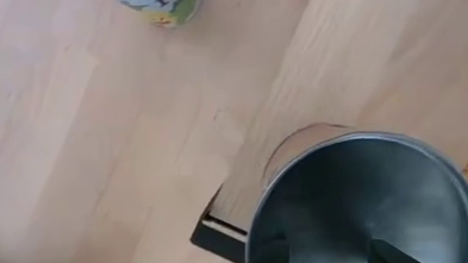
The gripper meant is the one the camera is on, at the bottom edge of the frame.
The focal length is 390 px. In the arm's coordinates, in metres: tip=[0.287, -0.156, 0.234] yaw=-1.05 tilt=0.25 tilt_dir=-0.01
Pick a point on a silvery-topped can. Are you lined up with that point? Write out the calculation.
Silvery-topped can: pixel (366, 207)
Where the gripper would land: (319, 243)
Offset right in the picture ≈ 0.015 m
Offset up in the picture ≈ 0.011 m
Picture right, in the arm's axes = (cos(yaw), sin(yaw)) = (cos(-1.05), sin(-1.05)) = (0.498, -0.867)
Picture up, in the arm's axes = (-sin(yaw), cos(yaw)) = (0.867, 0.498)
Move = offset right × picture right + offset up × picture up = 0.015 × (0.498, -0.867) + 0.011 × (0.867, 0.498) = (0.017, -0.008) m
New position = tip + move = (0.287, -0.156) + (0.017, -0.008) = (0.304, -0.164) m
Distance to move = √(0.017² + (-0.008)²) = 0.019 m
Lined up (within 0.02 m)? 0.019 < 0.02, so yes
